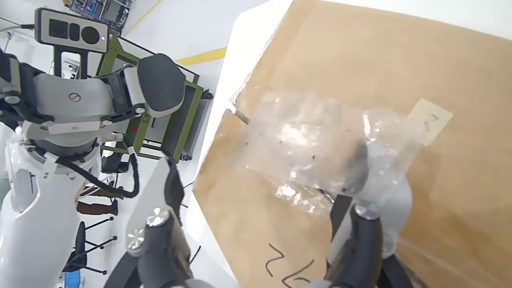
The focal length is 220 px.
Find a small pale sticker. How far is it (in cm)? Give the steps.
Pixel: (425, 112)
Endpoints: (412, 109), (440, 131)
Apparent size = sqrt((440 - 412)^2 + (131 - 109)^2) = 36 px
Actual size: about 1.8 cm
Distance = focal length * actual size / apparent size = 220 * 1.8 / 36 = 11.0 cm
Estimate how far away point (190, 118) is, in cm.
175.0
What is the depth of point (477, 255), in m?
0.089
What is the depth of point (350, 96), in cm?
14.6
